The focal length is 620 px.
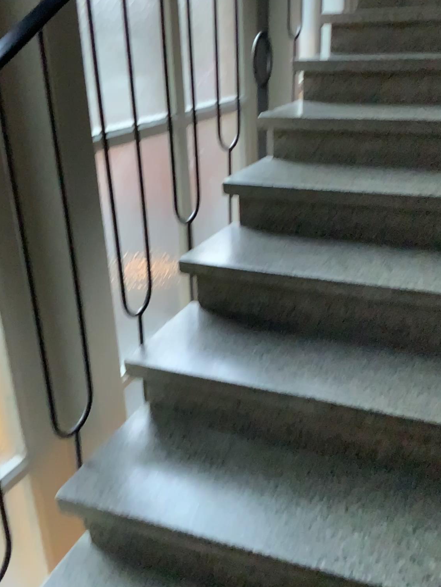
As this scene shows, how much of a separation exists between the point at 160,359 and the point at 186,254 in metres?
0.41

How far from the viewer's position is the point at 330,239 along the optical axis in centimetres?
188

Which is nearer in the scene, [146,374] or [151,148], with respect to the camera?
[146,374]

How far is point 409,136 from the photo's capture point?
200cm

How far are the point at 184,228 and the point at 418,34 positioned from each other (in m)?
1.20

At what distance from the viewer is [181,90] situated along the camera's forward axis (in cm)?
243

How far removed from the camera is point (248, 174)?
213cm

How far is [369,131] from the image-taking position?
6.78 feet

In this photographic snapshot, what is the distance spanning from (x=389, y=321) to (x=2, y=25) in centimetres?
122

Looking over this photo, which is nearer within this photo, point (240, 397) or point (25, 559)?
point (240, 397)

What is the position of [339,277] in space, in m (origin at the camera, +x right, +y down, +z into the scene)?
(0.32, -0.04, 1.65)

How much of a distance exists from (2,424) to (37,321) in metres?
0.33

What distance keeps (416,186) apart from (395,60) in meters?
0.75

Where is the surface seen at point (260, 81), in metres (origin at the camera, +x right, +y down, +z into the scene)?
(0.18, -0.97, 2.82)

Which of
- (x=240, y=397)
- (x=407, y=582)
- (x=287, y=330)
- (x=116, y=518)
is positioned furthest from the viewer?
(x=287, y=330)

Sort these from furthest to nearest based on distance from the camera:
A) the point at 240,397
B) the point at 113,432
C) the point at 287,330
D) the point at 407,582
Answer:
the point at 113,432, the point at 287,330, the point at 240,397, the point at 407,582

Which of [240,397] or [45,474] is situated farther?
[45,474]

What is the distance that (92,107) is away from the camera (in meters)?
1.70

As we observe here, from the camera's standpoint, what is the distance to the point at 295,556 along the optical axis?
1.19m

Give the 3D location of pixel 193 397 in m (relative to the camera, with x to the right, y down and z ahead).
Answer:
(-0.07, 0.26, 1.54)

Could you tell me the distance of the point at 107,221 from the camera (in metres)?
1.54

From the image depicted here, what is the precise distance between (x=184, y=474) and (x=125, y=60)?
1.48m

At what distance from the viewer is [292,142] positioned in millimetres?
2175
